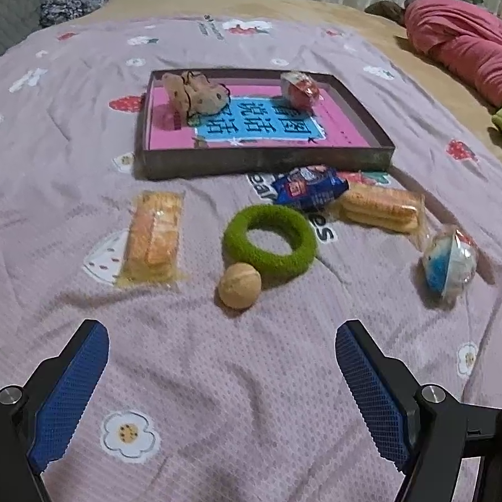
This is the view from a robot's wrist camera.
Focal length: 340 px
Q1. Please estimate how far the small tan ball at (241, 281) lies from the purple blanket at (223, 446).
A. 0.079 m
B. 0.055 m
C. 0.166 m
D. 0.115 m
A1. D. 0.115 m

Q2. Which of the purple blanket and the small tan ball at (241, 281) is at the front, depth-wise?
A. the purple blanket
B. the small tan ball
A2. A. the purple blanket

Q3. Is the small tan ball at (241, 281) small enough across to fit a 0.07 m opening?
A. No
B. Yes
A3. B. Yes

